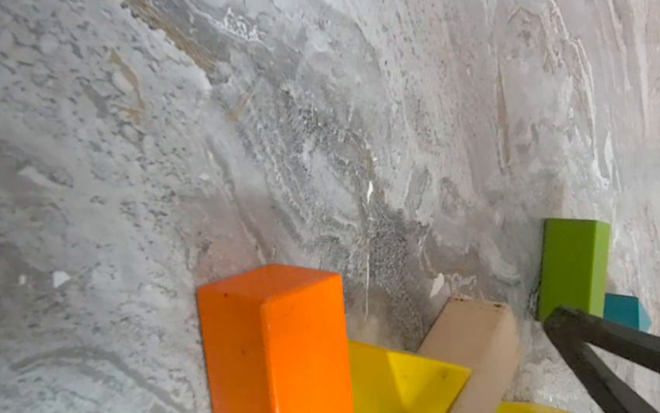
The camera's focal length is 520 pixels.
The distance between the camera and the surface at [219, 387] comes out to 0.14 metres.
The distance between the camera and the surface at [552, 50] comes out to 0.31 metres.
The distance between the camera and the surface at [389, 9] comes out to 0.20 metres.
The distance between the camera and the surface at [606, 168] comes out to 0.39 metres.
